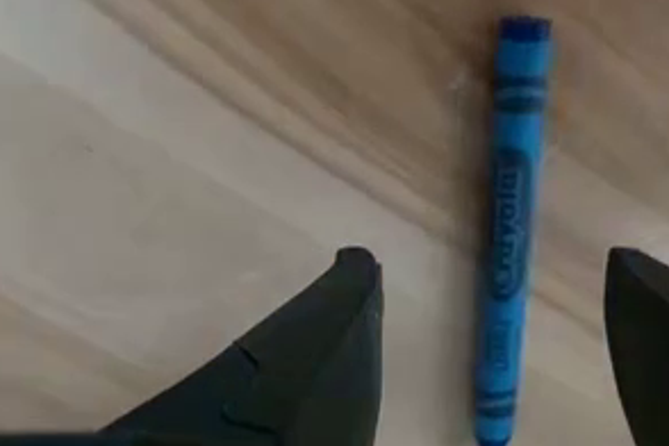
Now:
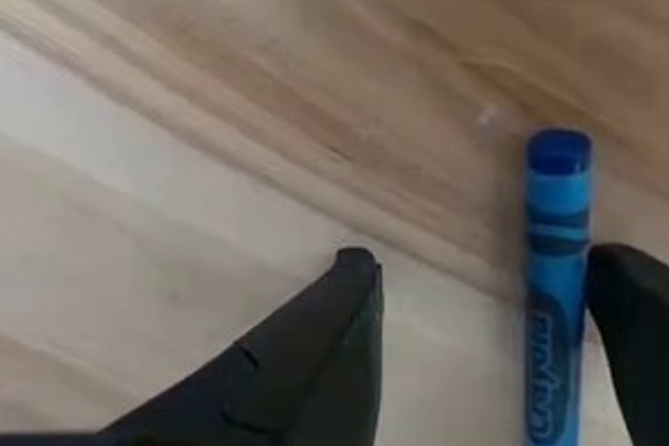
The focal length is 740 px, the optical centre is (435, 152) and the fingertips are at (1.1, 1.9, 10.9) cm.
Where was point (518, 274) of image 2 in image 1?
[477, 222]
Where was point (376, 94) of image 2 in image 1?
[376, 60]
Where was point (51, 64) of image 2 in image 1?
[86, 3]
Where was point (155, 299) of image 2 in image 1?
[137, 242]
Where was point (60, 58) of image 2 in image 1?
out of view
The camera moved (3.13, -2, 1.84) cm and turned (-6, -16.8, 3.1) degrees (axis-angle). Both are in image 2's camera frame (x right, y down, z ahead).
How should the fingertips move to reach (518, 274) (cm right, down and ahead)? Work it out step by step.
Same point in image 1: (477, 222)
Lens distortion: small
With the camera's turn undone = (477, 222) rotated by (6, 16.8, -3.1) degrees = (706, 137)
Parallax in x = 706 - 518 = 188 px
Pixels from centre = 706 - 435 = 271 px
Depth = (focal length · move right - pixels from centre · move ahead) / parallax = (740 · 3.13 - 271 · 1.84) / 188 = (2316.2 - 498.64) / 188 = 1817.56 / 188 = 9.7 cm
Right of the camera = (x - centre x) · depth / focal length = (518 - 435) · 9.7 / 740 = 1.1 cm
Down from the camera = (y - centre y) · depth / focal length = (274 - 152) · 9.7 / 740 = 1.6 cm
From the fingertips = (right, down, depth) - fingertips = (1.1, 1.6, 9.7) - (1.1, 1.9, 10.9) = (0.0, -0.3, -1.2) cm
Between the fingers? yes
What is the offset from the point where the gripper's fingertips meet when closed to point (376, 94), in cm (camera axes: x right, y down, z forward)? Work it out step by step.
Same point in image 1: (376, 60)
Lens distortion: small
With the camera's turn undone = (376, 60) rotated by (6, 16.8, -3.1) degrees = (589, -26)
Parallax in x = 589 - 376 = 213 px
Pixels from centre = 589 - 435 = 154 px
Depth = (focal length · move right - pixels from centre · move ahead) / parallax = (740 · 3.13 - 154 · 1.84) / 213 = (2316.2 - 283.36) / 213 = 2032.84 / 213 = 9.5 cm
Right of the camera = (x - centre x) · depth / focal length = (376 - 435) · 9.5 / 740 = -0.8 cm
Down from the camera = (y - centre y) · depth / focal length = (94 - 152) · 9.5 / 740 = -0.7 cm
From the fingertips = (right, down, depth) - fingertips = (-0.8, -0.7, 9.5) - (1.1, 1.9, 10.9) = (-1.9, -2.6, -1.4) cm
Between the fingers? no
